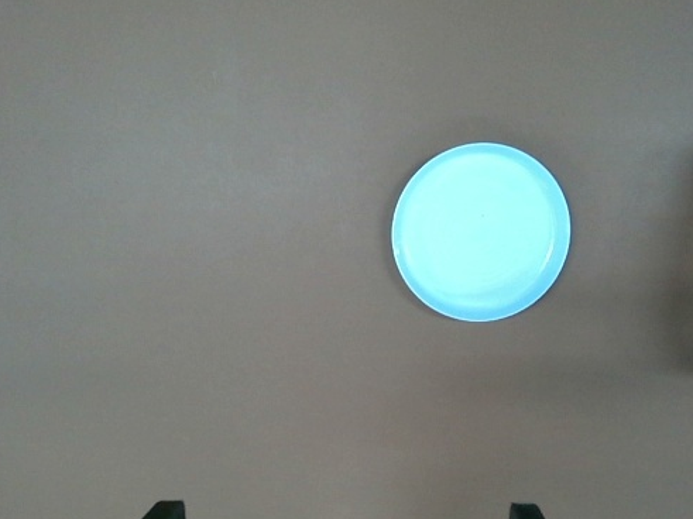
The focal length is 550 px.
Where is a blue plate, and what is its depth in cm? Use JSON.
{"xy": [481, 223], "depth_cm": 58.5}
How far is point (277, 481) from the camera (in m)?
0.665
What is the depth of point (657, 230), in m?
0.579
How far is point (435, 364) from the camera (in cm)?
62.4
